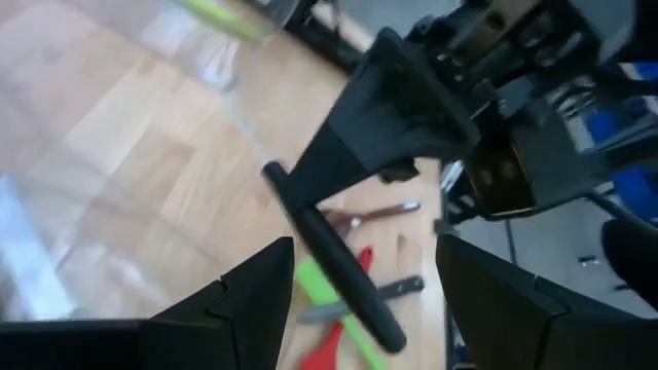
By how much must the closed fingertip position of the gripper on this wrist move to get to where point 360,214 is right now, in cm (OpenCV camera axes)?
(2.6, 1.3, 30.7)

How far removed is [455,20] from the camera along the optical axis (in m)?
0.13

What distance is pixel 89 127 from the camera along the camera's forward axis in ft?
0.93

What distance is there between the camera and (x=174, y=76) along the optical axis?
0.36 meters

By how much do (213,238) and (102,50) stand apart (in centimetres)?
21.6

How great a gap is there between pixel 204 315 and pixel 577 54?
14.0 cm

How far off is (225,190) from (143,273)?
0.11 metres

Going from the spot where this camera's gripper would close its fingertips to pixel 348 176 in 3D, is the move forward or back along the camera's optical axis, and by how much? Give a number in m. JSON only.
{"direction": "forward", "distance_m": 0.022}

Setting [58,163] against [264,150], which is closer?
[58,163]

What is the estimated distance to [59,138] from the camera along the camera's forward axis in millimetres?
267

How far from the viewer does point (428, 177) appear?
55.6 centimetres

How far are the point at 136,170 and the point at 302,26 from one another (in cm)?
34.5

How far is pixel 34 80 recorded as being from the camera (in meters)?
0.28

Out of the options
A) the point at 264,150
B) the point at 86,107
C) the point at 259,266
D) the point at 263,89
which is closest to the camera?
the point at 259,266

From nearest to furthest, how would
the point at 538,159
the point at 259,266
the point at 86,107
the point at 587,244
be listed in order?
the point at 259,266
the point at 538,159
the point at 86,107
the point at 587,244

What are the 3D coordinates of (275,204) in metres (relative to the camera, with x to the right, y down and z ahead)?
(-0.061, 0.017, 0.359)

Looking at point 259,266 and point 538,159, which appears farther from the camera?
point 538,159

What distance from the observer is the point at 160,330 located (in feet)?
0.13

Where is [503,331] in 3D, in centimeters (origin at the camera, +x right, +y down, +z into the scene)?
(3.7, 3.1, 7.1)

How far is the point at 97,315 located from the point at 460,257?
0.25 meters

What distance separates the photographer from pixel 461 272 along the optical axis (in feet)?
0.29

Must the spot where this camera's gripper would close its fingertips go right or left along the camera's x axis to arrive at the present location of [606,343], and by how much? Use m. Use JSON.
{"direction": "right", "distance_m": 0.029}

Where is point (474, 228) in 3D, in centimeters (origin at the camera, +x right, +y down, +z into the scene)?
(88.8, 25.0, 206.4)

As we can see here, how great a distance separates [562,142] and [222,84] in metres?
0.35

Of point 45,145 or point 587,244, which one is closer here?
point 45,145

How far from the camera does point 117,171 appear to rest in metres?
0.28

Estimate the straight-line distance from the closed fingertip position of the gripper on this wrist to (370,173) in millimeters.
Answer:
35
